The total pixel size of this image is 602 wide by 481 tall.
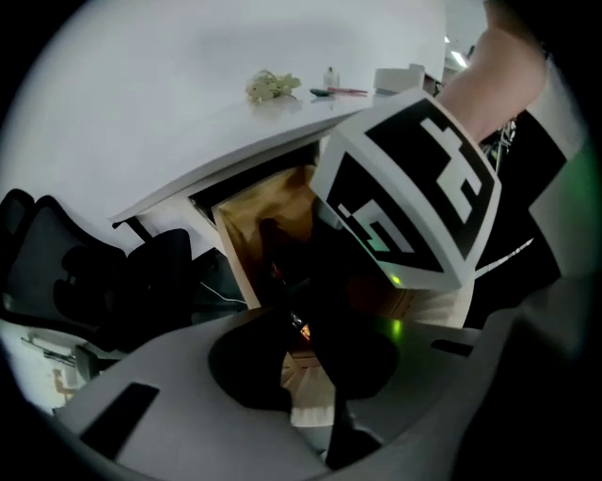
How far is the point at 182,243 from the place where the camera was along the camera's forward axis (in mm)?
577

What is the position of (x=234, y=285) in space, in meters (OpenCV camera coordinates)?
(-0.619, 0.453, 1.236)

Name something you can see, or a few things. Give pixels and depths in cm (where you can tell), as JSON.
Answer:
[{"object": "open drawer", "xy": [243, 229], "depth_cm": 29.0}, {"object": "dark strip", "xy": [344, 436]}]

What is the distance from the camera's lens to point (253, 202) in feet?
0.911

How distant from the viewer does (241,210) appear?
272 millimetres

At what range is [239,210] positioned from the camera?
26.9cm

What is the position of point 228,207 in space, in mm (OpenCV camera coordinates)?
(-135, -57, 247)

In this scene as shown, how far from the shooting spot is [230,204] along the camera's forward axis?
0.247 m

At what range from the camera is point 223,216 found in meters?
0.235

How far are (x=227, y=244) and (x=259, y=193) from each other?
5.07 inches

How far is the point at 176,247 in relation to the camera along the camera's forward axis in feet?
1.810

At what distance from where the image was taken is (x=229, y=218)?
0.862ft
